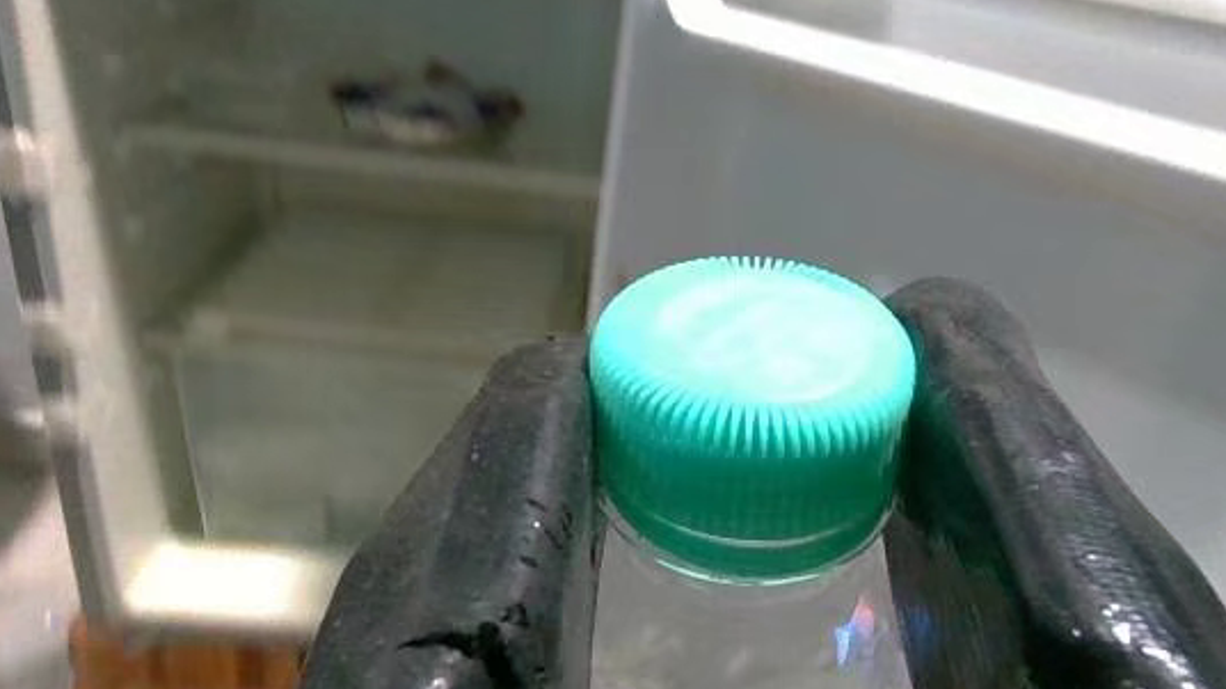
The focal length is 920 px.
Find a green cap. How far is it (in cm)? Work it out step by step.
Location: (751, 378)
Opposite edges: (598, 418), (904, 418)
Span in pixels = 904 − 598 = 306 px
True span ≈ 2.7 cm
Depth = focal length × true span ÷ span in pixels = 920 × 2.7 ÷ 306 = 8.1 cm
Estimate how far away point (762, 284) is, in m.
0.09
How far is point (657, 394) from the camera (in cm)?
7.9
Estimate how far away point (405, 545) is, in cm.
6.5
